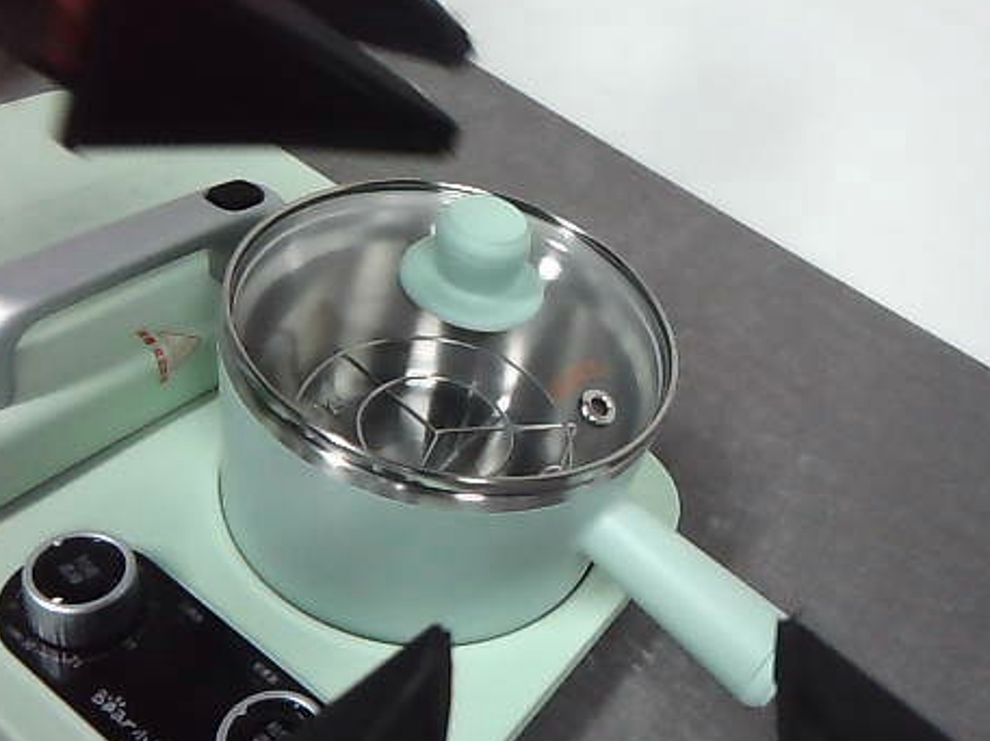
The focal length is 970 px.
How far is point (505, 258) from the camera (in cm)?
31.4
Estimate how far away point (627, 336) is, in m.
0.365
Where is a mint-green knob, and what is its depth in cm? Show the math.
Position in the image: (471, 274)
Edge pixels: (440, 318), (525, 217)
Apparent span = √((525 − 440)² + (318 − 217)²) = 132 px
Actual span ≈ 4.4 cm
Depth = focal length × actual span / apparent span = 970 × 4.4 / 132 = 32.3 cm
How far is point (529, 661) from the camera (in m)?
0.360
